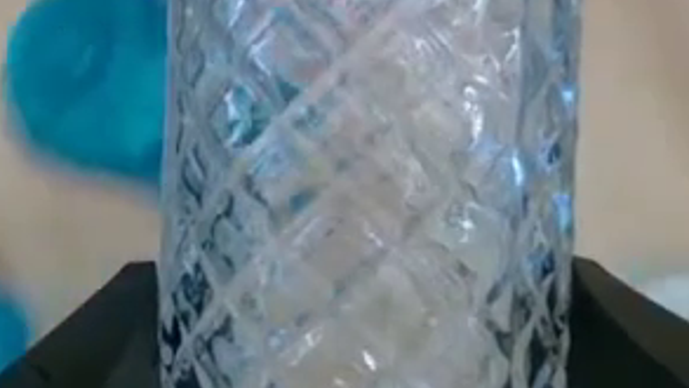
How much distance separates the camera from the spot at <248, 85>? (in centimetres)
About 8.4 cm
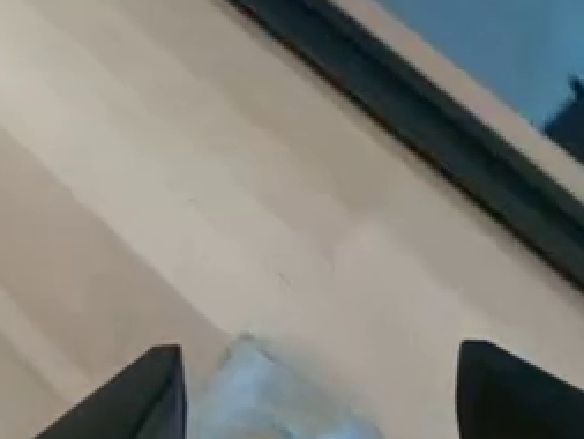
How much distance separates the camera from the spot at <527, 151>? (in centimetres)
About 28.7 cm
